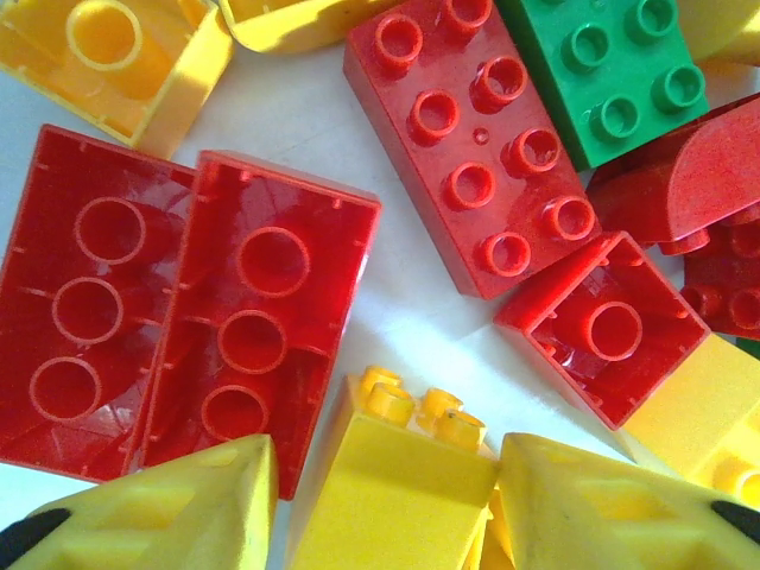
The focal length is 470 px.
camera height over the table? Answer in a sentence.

The camera is at 11.6 cm.

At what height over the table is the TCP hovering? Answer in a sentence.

I'd estimate 2.5 cm.

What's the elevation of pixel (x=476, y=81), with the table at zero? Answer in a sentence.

It's 2.2 cm up.

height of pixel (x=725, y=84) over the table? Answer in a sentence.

It's 0.0 cm up.

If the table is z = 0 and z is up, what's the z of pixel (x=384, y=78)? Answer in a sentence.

It's 1.9 cm up.

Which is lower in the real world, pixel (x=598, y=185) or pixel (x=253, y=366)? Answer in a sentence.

Pixel (x=598, y=185) is lower.

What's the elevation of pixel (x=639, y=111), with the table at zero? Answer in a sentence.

Its height is 2.3 cm.

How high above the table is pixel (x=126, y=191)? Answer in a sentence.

Its height is 1.9 cm.

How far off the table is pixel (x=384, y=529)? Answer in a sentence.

It's 3.2 cm up.

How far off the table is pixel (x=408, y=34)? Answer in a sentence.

Its height is 2.2 cm.

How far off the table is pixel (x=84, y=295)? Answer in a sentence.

It's 2.1 cm up.

